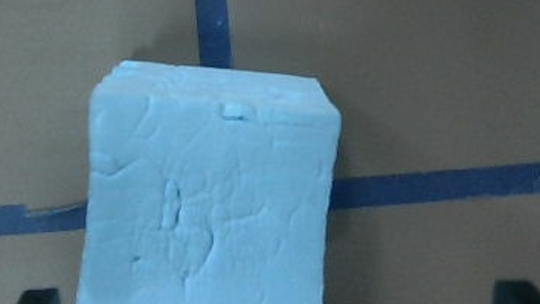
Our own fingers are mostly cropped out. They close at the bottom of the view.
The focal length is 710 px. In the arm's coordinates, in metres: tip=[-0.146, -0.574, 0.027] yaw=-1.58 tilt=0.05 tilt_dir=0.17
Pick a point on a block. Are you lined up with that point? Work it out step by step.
Block: pixel (206, 205)
Where the gripper would land: (272, 301)
Offset right in the picture ≈ -0.014 m
Offset up in the picture ≈ 0.024 m
Picture right, in the arm's axes = (cos(yaw), sin(yaw)) = (cos(-1.58), sin(-1.58)) = (-0.009, -1.000)
Picture up, in the arm's axes = (-sin(yaw), cos(yaw)) = (1.000, -0.009)
Move = offset right × picture right + offset up × picture up = -0.014 × (-0.009, -1.000) + 0.024 × (1.000, -0.009) = (0.024, 0.014) m
Target = tip + move = (-0.146, -0.574) + (0.024, 0.014) = (-0.122, -0.560) m
Length of the move = √(0.024² + 0.014²) = 0.028 m
Lined up (within 0.02 m)? 0.028 ≥ 0.02, so no
